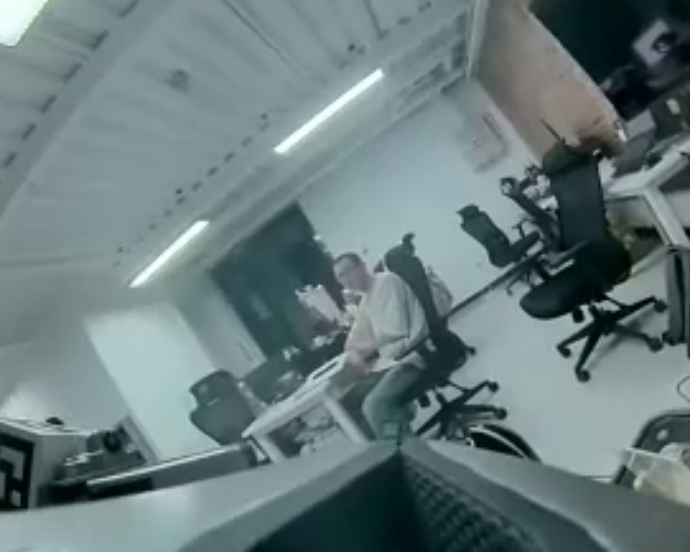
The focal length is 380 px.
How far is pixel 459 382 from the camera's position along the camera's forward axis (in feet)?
9.526

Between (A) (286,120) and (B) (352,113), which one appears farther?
(B) (352,113)

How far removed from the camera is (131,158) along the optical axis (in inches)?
113.14

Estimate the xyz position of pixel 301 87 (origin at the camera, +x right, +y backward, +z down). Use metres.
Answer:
(-0.441, -3.395, -1.761)

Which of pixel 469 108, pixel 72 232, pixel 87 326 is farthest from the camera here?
pixel 469 108

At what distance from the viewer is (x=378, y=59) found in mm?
3328

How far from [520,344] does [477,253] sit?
5.718 ft

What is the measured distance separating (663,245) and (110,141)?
4170mm

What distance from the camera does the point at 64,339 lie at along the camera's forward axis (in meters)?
3.731

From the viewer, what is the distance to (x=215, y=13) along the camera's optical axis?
2.043 metres

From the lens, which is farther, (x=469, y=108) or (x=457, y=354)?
(x=469, y=108)

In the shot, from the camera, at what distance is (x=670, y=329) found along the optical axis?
140.3cm

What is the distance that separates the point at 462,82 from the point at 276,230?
2.858 m

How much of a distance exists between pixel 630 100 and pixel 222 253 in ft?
14.945

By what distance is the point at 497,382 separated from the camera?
2472mm

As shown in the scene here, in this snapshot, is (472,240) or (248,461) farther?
(472,240)

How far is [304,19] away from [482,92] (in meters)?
2.462

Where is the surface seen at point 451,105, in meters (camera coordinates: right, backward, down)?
(1.220, -4.123, -2.007)

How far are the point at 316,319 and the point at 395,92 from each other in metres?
2.665

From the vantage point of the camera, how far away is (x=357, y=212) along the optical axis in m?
4.537

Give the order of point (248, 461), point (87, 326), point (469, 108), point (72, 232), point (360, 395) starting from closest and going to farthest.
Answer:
1. point (248, 461)
2. point (360, 395)
3. point (72, 232)
4. point (87, 326)
5. point (469, 108)

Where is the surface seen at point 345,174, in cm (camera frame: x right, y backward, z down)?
(-1.5, -452.4, -122.0)

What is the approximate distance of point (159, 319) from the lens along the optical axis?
465.3 cm
